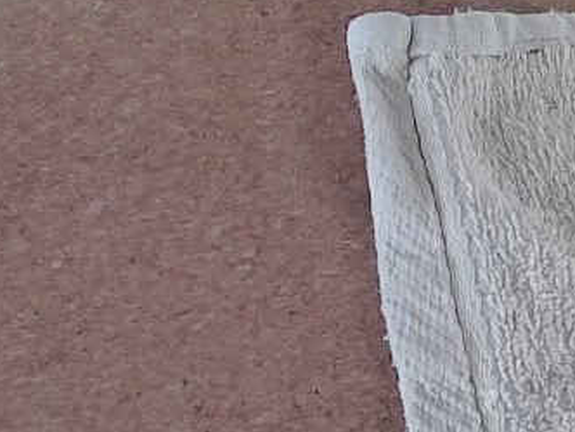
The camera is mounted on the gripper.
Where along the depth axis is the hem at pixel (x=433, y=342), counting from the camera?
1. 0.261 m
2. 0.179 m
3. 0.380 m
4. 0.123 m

2

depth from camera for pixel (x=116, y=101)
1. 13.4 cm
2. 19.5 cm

2

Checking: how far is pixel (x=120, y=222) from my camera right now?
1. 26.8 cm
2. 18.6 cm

2

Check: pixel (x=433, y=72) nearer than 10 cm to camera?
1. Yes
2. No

2

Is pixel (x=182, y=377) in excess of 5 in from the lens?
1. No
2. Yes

2

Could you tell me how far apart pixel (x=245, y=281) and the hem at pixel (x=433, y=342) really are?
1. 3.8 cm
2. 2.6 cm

1

